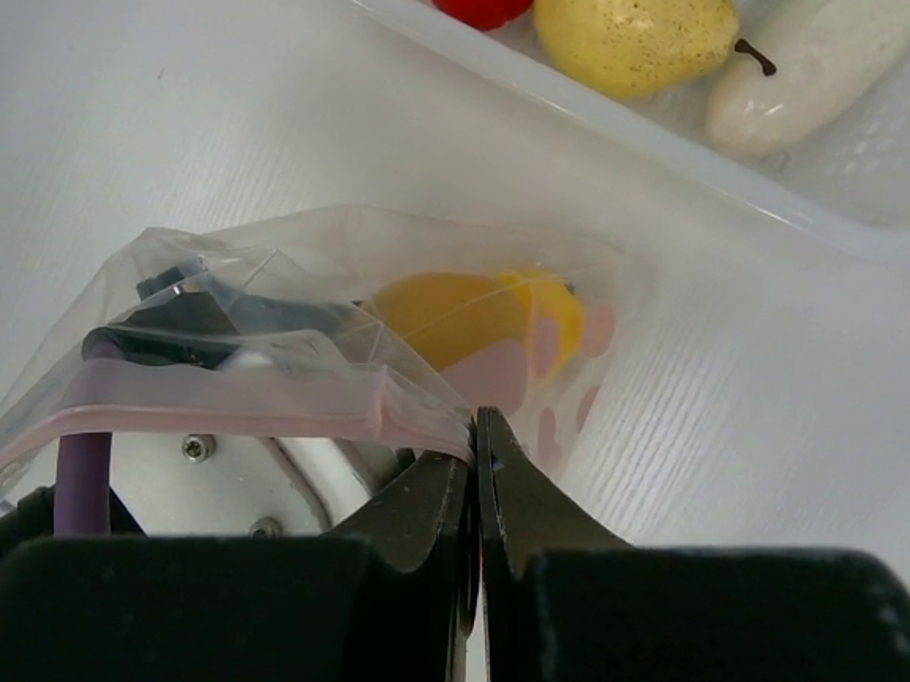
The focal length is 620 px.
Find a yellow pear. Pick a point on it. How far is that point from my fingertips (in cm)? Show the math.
Where the fingertips would meet: at (477, 419), depth ~ 14.9 cm
Yellow pear: at (635, 22), depth ~ 25.5 cm
Ahead = object depth - fingertip depth = 25.5 - 14.9 = 10.6 cm
Right of the fingertips ~ 6.3 cm
Down from the fingertips ~ -15.0 cm
Total distance = sqrt(ahead**2 + right**2 + down**2) = sqrt(10.6**2 + 6.3**2 + (-15.0)**2) = 19.4 cm
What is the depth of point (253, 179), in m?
0.35
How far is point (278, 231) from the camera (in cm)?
34.7
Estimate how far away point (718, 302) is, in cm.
33.5
